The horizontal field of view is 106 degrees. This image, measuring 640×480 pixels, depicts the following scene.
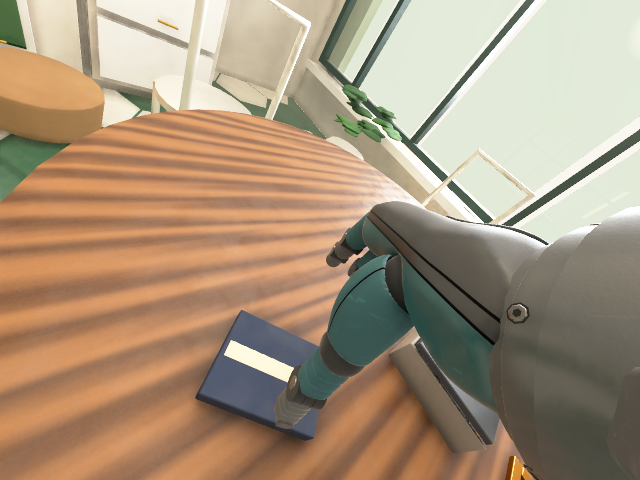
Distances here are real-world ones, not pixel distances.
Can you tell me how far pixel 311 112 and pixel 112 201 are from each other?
329.6 centimetres

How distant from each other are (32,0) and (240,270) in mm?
1852

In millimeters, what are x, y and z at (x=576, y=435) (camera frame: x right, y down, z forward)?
(34, 26, 33)

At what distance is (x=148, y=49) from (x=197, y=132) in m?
1.527

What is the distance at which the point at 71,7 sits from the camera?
1197 mm

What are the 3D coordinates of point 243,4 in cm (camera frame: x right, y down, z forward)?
(-72.4, -223.0, 230.3)

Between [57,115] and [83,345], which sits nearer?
[83,345]

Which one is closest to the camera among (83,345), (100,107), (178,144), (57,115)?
(83,345)

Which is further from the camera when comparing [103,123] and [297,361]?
[103,123]

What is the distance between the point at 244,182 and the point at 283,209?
89 mm

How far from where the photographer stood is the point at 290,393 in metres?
0.122

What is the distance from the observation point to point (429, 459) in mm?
302

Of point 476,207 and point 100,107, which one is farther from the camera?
point 476,207

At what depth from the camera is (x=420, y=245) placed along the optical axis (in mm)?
78

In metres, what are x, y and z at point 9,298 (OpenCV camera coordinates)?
(-0.261, 0.049, 0.205)

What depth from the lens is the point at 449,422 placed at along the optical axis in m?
0.321

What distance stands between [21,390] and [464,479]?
1.525 ft

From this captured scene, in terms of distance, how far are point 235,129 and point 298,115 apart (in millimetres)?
2794

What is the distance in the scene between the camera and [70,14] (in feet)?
3.978

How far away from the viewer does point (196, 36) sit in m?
0.764

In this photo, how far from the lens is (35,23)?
117.9cm

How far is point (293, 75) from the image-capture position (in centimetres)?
311.7

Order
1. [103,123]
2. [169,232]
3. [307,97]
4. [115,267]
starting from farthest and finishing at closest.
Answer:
[307,97] > [103,123] > [169,232] > [115,267]
